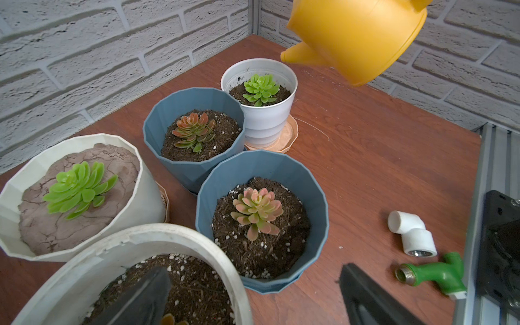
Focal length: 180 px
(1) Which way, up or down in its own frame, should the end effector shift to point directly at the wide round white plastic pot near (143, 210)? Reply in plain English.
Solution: The gripper should go down.
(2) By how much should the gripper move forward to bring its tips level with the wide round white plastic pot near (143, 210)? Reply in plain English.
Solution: 10.5 cm from the fingertips.
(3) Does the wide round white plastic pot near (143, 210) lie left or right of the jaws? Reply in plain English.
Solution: Left, judging by the image.
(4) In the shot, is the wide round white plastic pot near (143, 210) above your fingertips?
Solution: Yes.
